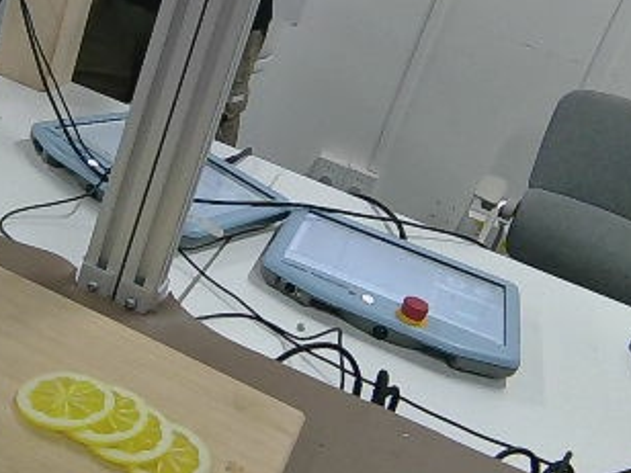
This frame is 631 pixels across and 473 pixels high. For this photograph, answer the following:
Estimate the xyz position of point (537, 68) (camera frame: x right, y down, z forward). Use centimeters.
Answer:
(57.6, -44.1, 252.7)

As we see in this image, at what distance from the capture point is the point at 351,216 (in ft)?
4.335

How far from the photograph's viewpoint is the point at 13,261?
2.381 feet

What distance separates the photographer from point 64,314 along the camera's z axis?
66.6 centimetres

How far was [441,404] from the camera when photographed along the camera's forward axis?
3.231 ft

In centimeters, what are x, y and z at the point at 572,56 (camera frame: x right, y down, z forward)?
(65.8, -46.7, 250.1)

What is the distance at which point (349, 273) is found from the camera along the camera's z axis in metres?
1.116

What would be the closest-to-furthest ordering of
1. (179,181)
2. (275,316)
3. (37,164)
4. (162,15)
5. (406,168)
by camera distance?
(162,15) → (179,181) → (275,316) → (37,164) → (406,168)

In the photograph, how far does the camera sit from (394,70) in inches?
101.97

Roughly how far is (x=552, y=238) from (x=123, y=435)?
170.8 centimetres

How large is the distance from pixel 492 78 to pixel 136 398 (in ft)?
6.924

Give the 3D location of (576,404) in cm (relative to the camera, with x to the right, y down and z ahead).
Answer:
(28.0, 18.0, 109.2)

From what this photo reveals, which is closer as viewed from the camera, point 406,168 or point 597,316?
point 597,316

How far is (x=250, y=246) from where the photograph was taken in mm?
1152

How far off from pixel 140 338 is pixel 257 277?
0.413 metres

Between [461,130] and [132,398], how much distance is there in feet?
6.980

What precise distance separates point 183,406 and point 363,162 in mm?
2111

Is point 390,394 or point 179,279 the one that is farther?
point 179,279

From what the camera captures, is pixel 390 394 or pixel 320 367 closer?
pixel 390 394

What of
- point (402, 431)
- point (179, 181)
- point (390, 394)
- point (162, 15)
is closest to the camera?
point (162, 15)

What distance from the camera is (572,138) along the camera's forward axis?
2.179 meters

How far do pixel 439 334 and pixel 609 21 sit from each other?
165.8cm

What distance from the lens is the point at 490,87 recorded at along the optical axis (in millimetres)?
2566
